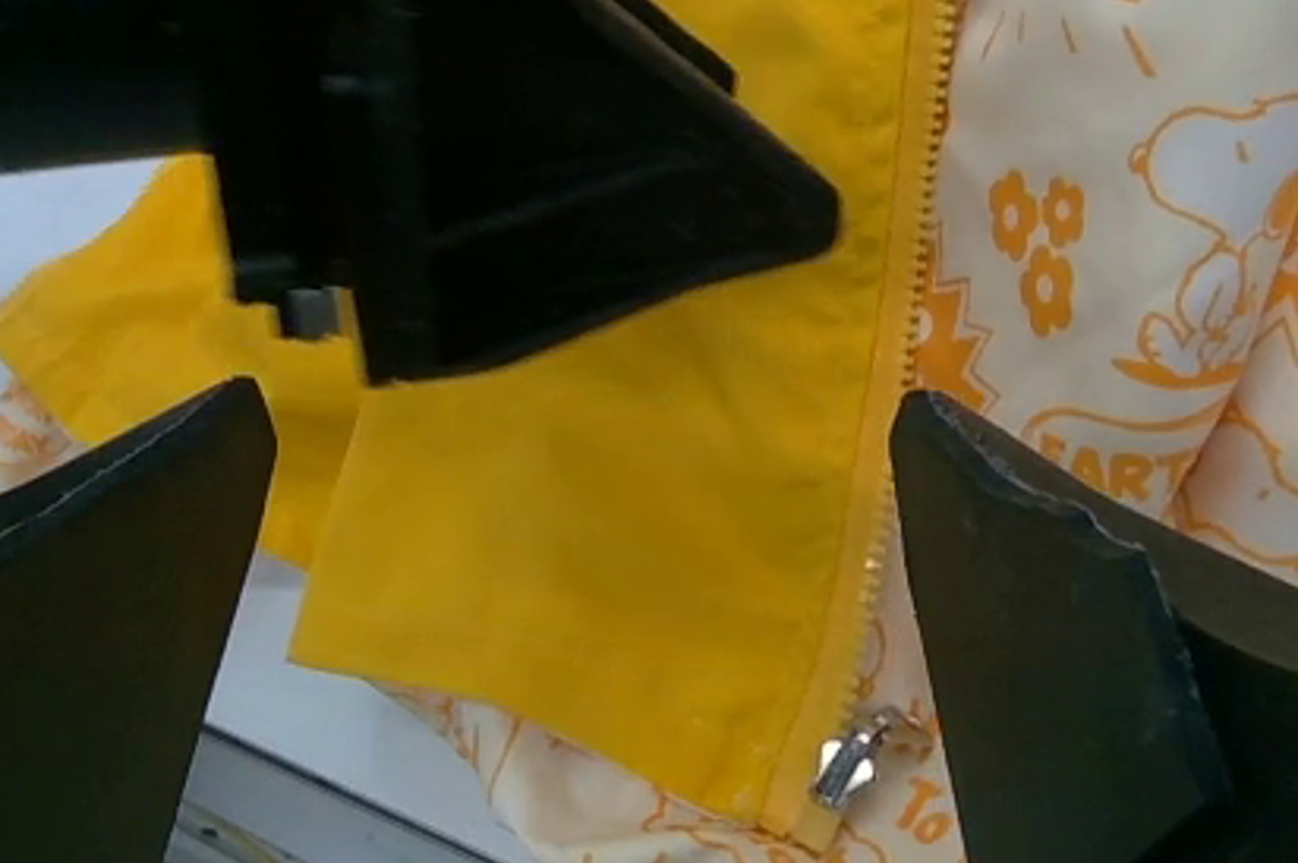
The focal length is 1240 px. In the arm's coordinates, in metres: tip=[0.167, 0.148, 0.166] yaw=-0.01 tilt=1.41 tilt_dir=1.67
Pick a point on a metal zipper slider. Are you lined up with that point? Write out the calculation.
Metal zipper slider: at (852, 754)
Spot straight below the gripper: (965, 628)
Offset right in the picture ~ -0.027 m
Offset up in the picture ~ -0.022 m
Picture right, in the arm's axes = (cos(yaw), sin(yaw)) = (cos(-0.01), sin(-0.01)) = (1.000, -0.010)
Picture up, in the arm's axes = (-sin(yaw), cos(yaw)) = (0.010, 1.000)
Move = offset right * picture right + offset up * picture up = -0.027 * (1.000, -0.010) + (-0.022) * (0.010, 1.000) = (-0.027, -0.022) m
Target = tip + move = (0.167, 0.148) + (-0.027, -0.022) = (0.140, 0.126) m
Distance to move = sqrt((-0.027)**2 + (-0.022)**2) = 0.035 m
Lined up (within 0.02 m)? 0.035 >= 0.02, so no
